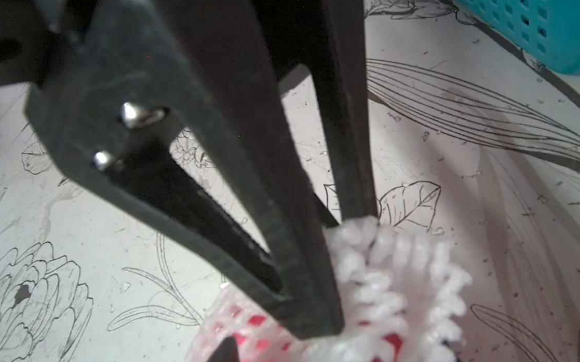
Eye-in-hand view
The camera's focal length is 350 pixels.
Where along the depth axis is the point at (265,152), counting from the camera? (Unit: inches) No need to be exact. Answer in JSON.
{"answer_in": 3}
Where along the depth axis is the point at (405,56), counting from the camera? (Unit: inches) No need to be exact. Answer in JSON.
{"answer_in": 9}
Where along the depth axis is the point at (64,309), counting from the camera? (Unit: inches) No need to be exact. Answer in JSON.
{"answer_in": 10}
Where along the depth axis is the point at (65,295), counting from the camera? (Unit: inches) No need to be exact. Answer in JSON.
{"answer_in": 10}
